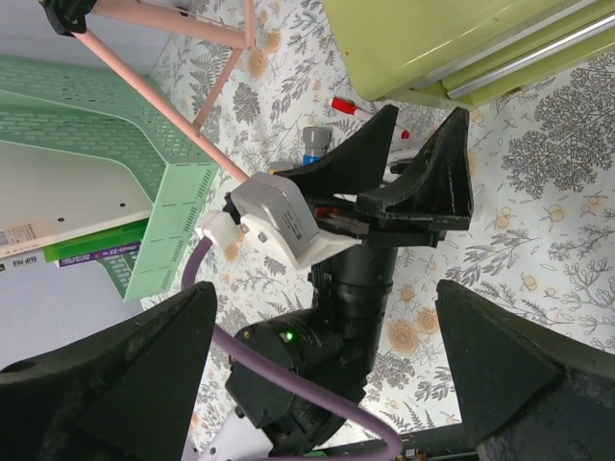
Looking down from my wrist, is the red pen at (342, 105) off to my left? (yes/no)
No.

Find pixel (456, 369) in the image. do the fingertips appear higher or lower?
Higher.

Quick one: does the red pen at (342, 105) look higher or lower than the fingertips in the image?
Higher.

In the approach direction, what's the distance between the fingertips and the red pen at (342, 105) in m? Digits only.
0.342

